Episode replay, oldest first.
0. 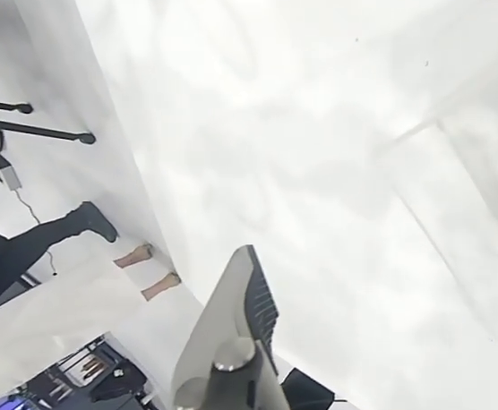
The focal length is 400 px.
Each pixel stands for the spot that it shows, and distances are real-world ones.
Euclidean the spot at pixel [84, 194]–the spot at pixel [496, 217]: 288.9 cm
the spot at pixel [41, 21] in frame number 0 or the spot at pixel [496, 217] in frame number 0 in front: the spot at pixel [496, 217] in frame number 0
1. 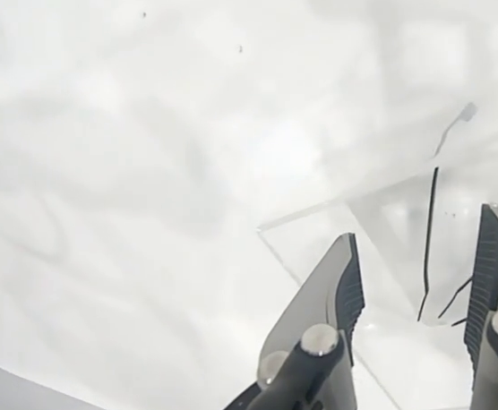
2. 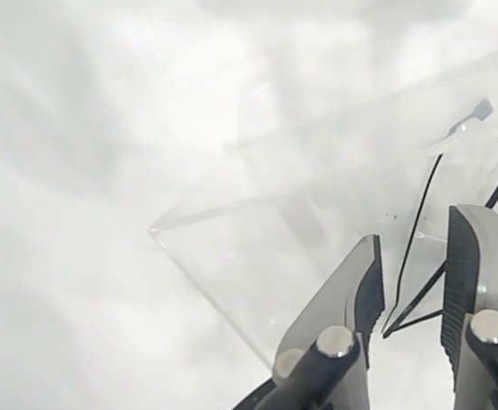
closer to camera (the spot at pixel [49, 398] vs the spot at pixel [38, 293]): the spot at pixel [38, 293]
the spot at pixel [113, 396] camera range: 24.0 cm
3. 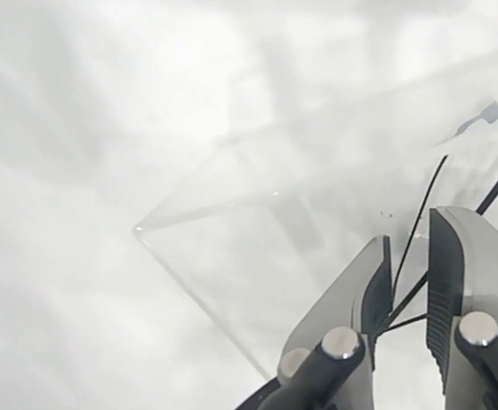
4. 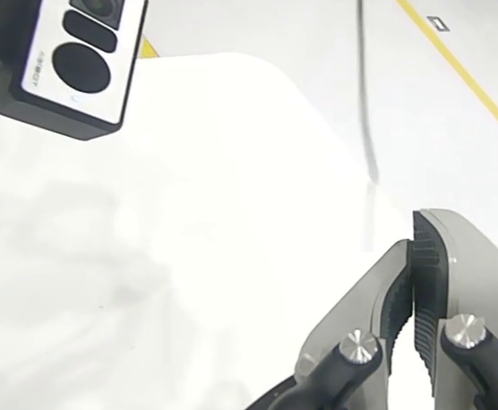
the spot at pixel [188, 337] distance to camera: 31.1 cm
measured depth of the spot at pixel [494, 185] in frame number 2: 10.3 cm
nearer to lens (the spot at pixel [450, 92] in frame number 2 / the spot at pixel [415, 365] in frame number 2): the spot at pixel [450, 92] in frame number 2
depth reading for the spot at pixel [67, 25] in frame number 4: 19.3 cm
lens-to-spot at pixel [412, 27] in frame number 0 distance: 14.2 cm
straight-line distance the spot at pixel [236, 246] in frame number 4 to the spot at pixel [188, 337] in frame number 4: 8.3 cm
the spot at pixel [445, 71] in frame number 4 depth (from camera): 193.1 cm
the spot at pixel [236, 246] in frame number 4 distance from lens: 36.1 cm
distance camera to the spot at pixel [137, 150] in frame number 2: 14.4 cm
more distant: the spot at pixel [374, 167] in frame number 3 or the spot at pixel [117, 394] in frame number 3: the spot at pixel [117, 394] in frame number 3
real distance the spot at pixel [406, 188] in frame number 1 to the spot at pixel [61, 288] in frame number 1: 22.4 cm
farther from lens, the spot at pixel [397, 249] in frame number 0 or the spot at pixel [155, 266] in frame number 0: the spot at pixel [155, 266] in frame number 0
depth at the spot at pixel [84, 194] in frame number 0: 287.3 cm
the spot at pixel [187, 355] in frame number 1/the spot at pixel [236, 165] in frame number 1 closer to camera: the spot at pixel [236, 165] in frame number 1
